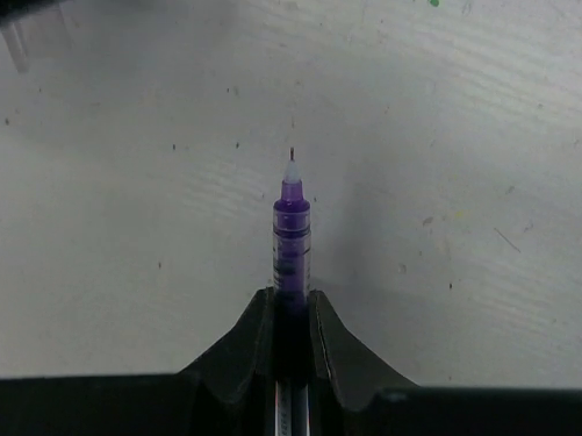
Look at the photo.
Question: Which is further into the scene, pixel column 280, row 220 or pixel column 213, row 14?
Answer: pixel column 213, row 14

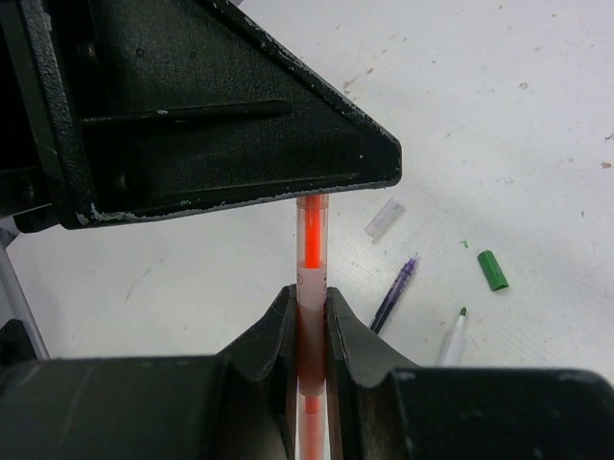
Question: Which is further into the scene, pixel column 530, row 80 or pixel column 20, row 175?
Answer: pixel column 530, row 80

